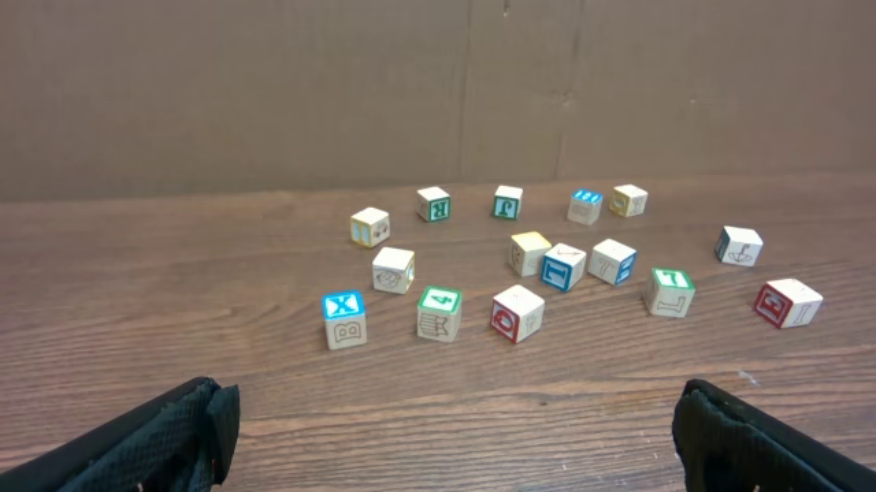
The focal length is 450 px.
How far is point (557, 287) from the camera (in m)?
0.422
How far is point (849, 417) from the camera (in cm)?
30.2
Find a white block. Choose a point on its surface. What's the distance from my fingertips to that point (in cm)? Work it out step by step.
Where the fingertips would meet: at (435, 404), depth ≈ 9.5 cm
White block: at (393, 261), depth ≈ 40.1 cm
Ahead = object depth − fingertip depth = 40.1 − 9.5 = 30.6 cm
Right of the fingertips ≈ -4.0 cm
Down from the fingertips ≈ -2.1 cm
Distance = √(ahead² + right² + down²) = √(30.6² + (-4.0)² + (-2.1)²) = 30.9 cm
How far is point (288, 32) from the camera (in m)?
0.523
